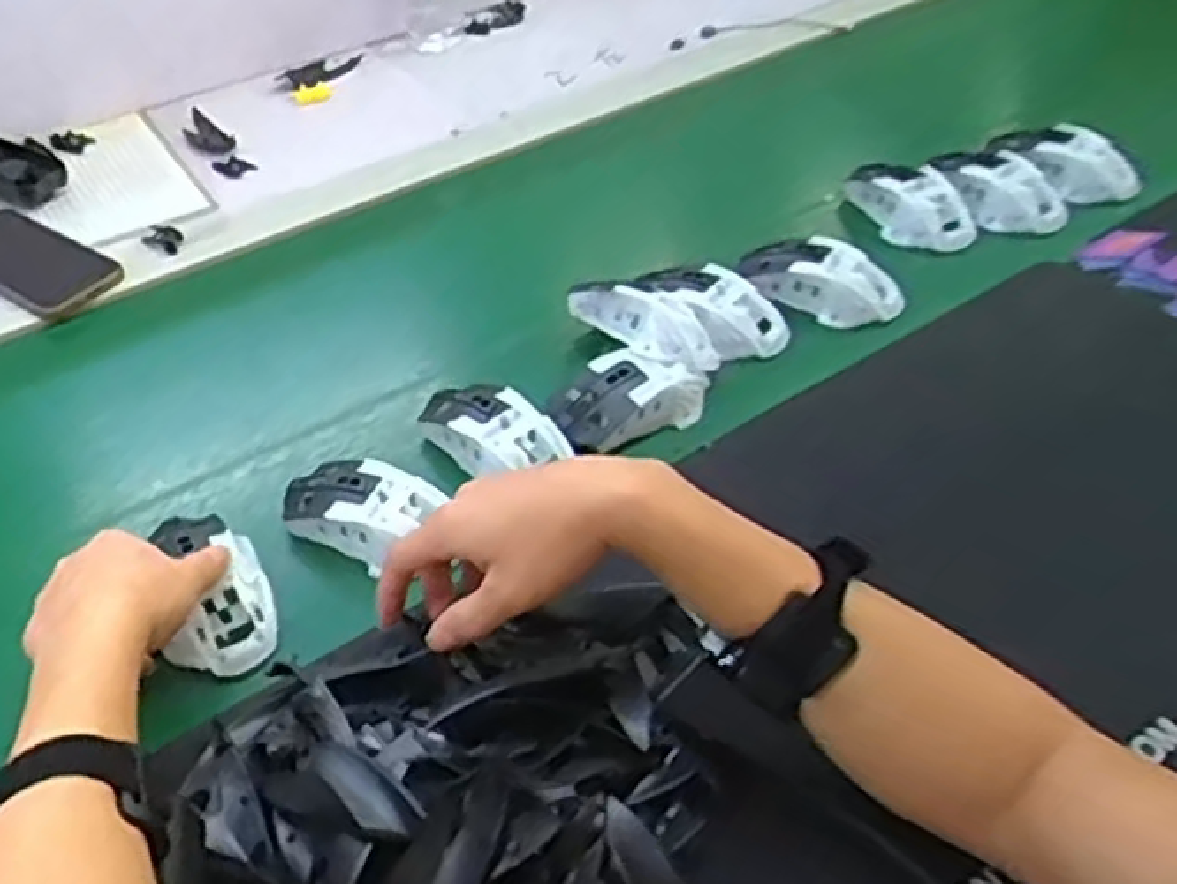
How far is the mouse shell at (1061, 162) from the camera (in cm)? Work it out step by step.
Endpoints: (985, 146), (1142, 187)
Physical size ≈ 14.2 cm
Apparent size = √((1142 − 985)² + (187 − 146)²) = 162 px
Focal length ≈ 1090 px
Depth = focal length × physical size / apparent size = 1090 × 14.2 / 162 = 95.5 cm
